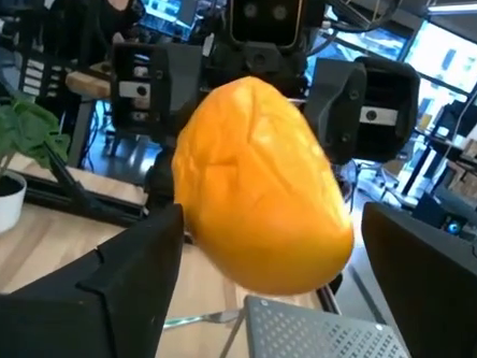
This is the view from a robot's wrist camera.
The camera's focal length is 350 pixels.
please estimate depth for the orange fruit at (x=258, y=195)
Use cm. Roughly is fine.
9 centimeters.
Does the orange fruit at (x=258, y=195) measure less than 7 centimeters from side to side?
Yes.
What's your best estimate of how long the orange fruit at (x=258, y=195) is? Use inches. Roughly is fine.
3 inches.
